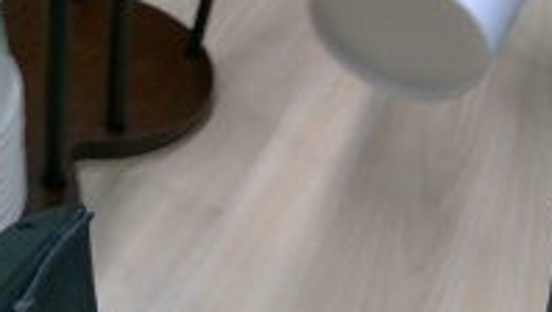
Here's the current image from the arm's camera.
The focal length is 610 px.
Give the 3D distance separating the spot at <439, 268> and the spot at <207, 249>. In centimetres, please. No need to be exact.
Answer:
9
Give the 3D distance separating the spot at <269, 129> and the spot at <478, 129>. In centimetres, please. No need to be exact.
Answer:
12
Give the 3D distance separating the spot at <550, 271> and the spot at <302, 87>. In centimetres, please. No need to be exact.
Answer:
14
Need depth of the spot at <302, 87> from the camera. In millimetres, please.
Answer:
309
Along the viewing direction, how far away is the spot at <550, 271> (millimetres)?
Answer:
259
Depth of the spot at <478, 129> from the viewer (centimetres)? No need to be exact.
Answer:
32
